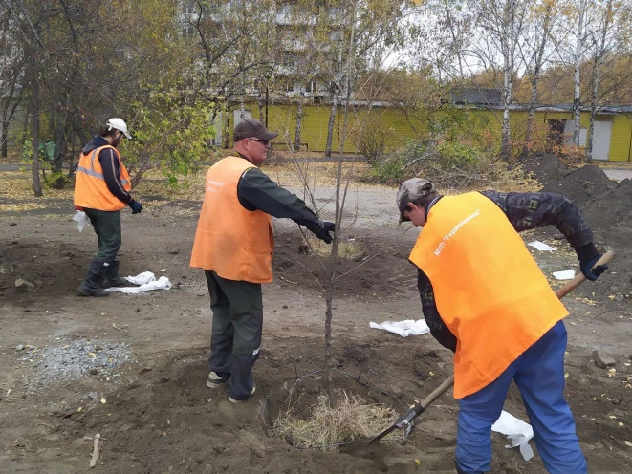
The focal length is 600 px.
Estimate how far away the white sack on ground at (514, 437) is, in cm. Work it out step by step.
Edges: (492, 426), (533, 453)
Actual size ≈ 28.6 cm
Size in the image = √((533 - 492)² + (453 - 426)²) = 49 px
Distance from the camera = focal length · actual size / size in the image = 600 · 28.6 / 49 = 350.2 cm
